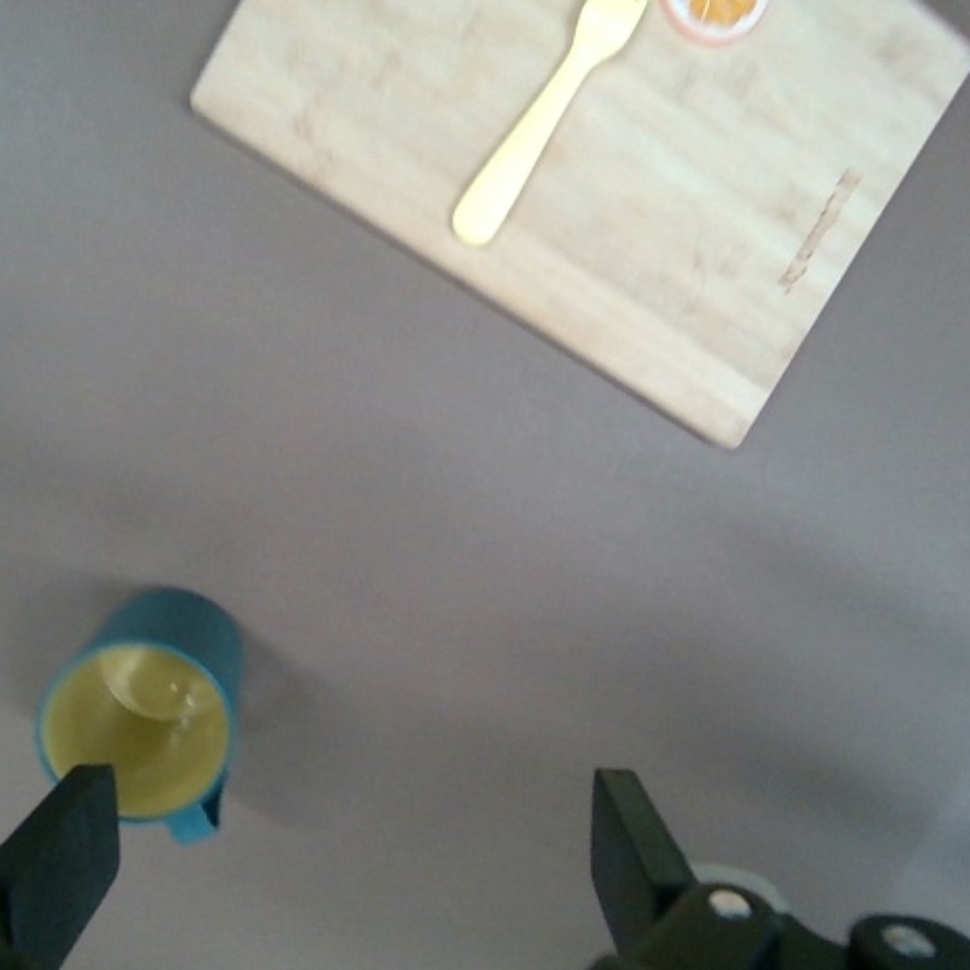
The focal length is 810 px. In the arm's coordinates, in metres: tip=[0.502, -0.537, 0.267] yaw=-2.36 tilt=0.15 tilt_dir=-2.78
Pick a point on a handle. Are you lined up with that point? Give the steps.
Handle: at (489, 199)
Going straight down, the gripper lands at: (314, 551)
Gap right in the picture ≈ 0.090 m
Gap up in the picture ≈ 0.176 m
Picture right, in the arm's axes = (cos(yaw), sin(yaw)) = (cos(-2.36), sin(-2.36)) = (-0.710, -0.704)
Picture up, in the arm's axes = (-sin(yaw), cos(yaw)) = (0.704, -0.710)
Move = gap right × picture right + gap up × picture up = 0.090 × (-0.710, -0.704) + 0.176 × (0.704, -0.710) = (0.060, -0.188) m
Target = tip + move = (0.502, -0.537) + (0.060, -0.188) = (0.562, -0.725) m
Distance to move = √(0.060² + (-0.188)²) = 0.197 m
Lined up (within 0.02 m)? 0.197 ≥ 0.02, so no
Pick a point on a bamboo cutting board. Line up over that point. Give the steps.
Bamboo cutting board: at (706, 192)
Going straight down, the gripper lands at: (314, 551)
Gap right in the picture ≈ 0.205 m
Gap up in the picture ≈ 0.181 m
Picture right, in the arm's axes = (cos(yaw), sin(yaw)) = (cos(-2.36), sin(-2.36)) = (-0.710, -0.704)
Picture up, in the arm's axes = (-sin(yaw), cos(yaw)) = (0.704, -0.710)
Move = gap right × picture right + gap up × picture up = 0.205 × (-0.710, -0.704) + 0.181 × (0.704, -0.710) = (-0.018, -0.273) m
Target = tip + move = (0.502, -0.537) + (-0.018, -0.273) = (0.484, -0.810) m
Distance to move = √((-0.018)² + (-0.273)²) = 0.274 m
Lined up to begin with (within 0.02 m)? 0.274 ≥ 0.02, so no
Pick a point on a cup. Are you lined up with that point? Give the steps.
Cup: at (140, 704)
Going straight down, the gripper lands at: (314, 551)
Gap right in the picture ≈ -0.090 m
Gap up in the picture ≈ -0.071 m
Picture right, in the arm's axes = (cos(yaw), sin(yaw)) = (cos(-2.36), sin(-2.36)) = (-0.710, -0.704)
Picture up, in the arm's axes = (-sin(yaw), cos(yaw)) = (0.704, -0.710)
Move = gap right × picture right + gap up × picture up = -0.090 × (-0.710, -0.704) + (-0.071) × (0.704, -0.710) = (0.014, 0.114) m
Target = tip + move = (0.502, -0.537) + (0.014, 0.114) = (0.516, -0.423) m
Distance to move = √(0.014² + 0.114²) = 0.115 m
Lined up (within 0.02 m)? 0.115 ≥ 0.02, so no
